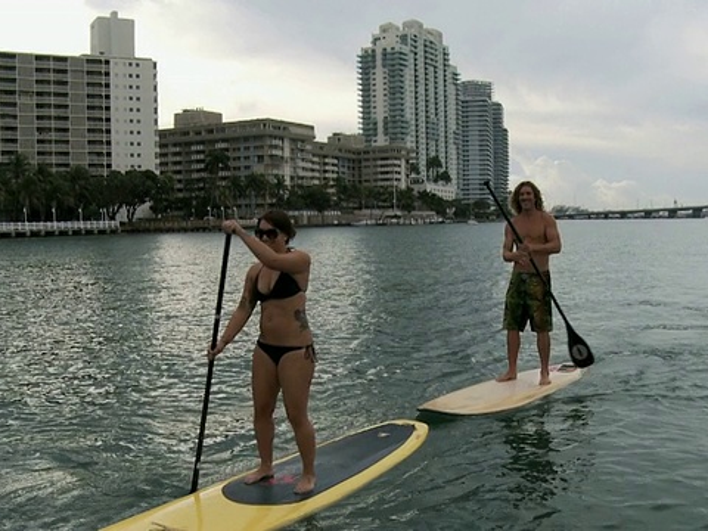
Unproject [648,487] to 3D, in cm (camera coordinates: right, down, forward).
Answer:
(322, 243, 844)

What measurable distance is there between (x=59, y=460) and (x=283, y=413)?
3.57 meters

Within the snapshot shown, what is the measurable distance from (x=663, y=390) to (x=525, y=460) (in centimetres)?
467

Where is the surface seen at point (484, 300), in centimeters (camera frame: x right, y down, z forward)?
(499, 133, 2948)

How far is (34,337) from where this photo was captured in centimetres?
2173

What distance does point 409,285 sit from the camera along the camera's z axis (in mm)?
36719

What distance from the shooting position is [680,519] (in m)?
7.61

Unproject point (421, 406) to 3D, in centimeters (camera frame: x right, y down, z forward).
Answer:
(101, 213, 1166)

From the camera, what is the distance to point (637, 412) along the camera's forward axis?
37.6ft

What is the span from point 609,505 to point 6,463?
24.1 feet

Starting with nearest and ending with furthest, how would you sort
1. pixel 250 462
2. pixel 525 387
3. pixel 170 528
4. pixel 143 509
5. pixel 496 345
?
pixel 170 528 < pixel 143 509 < pixel 250 462 < pixel 525 387 < pixel 496 345

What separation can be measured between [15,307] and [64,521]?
23936 millimetres

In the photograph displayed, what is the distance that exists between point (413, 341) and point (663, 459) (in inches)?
405

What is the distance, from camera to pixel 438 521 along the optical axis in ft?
25.2

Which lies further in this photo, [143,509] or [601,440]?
[601,440]

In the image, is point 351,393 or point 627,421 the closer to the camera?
point 627,421

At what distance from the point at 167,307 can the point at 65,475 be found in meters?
19.9

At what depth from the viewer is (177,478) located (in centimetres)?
910

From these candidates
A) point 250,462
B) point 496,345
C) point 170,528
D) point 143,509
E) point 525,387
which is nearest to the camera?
point 170,528

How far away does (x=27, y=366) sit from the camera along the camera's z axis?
1700 cm

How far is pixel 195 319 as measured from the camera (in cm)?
2523

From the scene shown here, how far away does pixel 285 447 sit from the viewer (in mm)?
10250

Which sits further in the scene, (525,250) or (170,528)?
(525,250)
